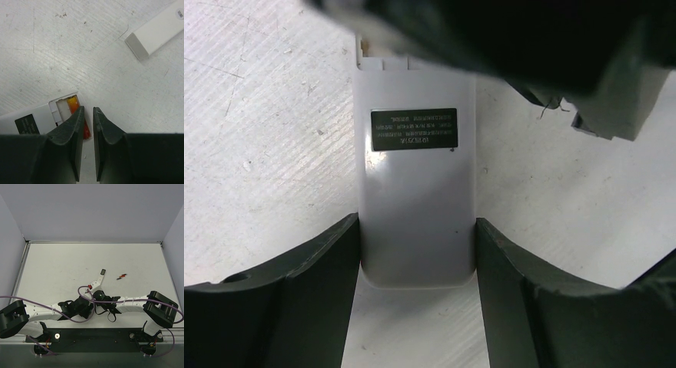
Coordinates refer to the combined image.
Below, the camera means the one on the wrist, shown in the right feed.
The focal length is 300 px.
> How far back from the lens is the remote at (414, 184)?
Close to 0.132 meters.
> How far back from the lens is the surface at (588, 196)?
Close to 0.162 meters.
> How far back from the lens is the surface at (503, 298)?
Close to 0.086 meters.
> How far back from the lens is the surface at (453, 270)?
Close to 0.139 meters.
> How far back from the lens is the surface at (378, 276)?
Close to 0.139 meters.
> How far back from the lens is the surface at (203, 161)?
Close to 0.143 meters.
